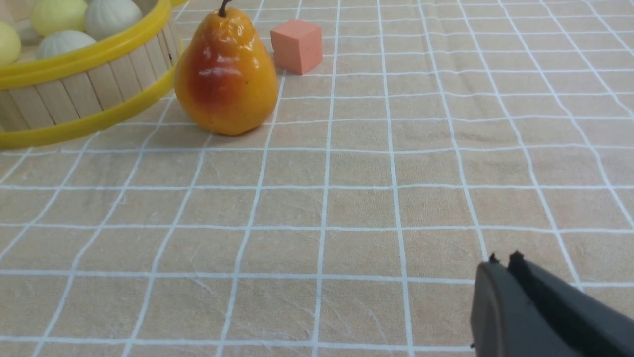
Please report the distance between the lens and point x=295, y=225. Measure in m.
around 0.291 meters
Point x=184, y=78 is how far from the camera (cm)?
around 32.4 centimeters
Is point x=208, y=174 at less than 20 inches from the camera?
yep
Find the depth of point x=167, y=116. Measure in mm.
around 391 millimeters
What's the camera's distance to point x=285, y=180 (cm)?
around 32.4 centimeters
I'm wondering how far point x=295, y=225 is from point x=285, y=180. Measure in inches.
around 1.8 inches
